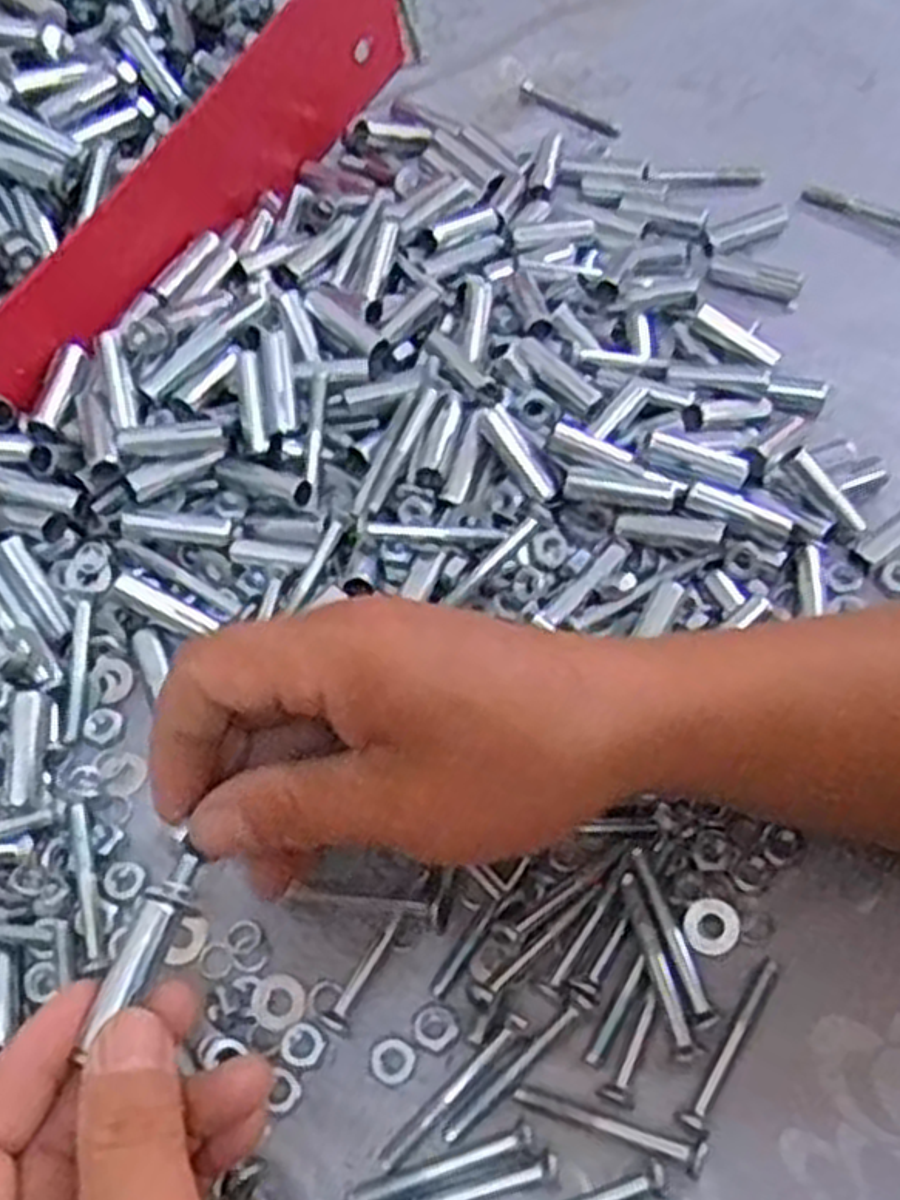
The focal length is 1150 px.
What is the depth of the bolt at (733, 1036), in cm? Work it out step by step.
Edges: (770, 958), (688, 1134)
Real size ~ 5.7 cm
Apparent size = sqrt((770 - 688)**2 + (1134 - 958)**2) = 194 px
Depth = focal length * real size / apparent size = 1150 * 5.7 / 194 = 33.8 cm
